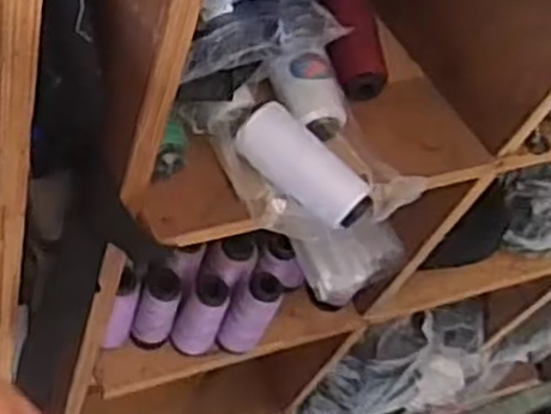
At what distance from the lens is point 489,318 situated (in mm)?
1290

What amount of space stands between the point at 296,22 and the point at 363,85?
144mm

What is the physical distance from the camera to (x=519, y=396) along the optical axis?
79.6cm

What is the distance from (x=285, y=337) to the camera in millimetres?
952

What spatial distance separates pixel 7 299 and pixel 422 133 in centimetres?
39.9

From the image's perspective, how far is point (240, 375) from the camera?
1177mm

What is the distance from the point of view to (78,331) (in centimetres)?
74.9

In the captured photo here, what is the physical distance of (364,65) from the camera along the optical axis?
73.1 centimetres

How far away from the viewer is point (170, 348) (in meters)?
0.865

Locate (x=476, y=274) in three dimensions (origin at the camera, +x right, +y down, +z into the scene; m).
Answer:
(0.222, 0.077, 1.059)

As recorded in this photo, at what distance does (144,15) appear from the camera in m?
0.467

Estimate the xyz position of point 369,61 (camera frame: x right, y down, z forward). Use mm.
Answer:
(75, -128, 735)

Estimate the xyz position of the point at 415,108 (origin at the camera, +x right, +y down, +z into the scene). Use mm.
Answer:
(116, -90, 775)

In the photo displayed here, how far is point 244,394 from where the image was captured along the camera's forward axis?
1180 millimetres

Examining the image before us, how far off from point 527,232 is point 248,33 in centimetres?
55.7
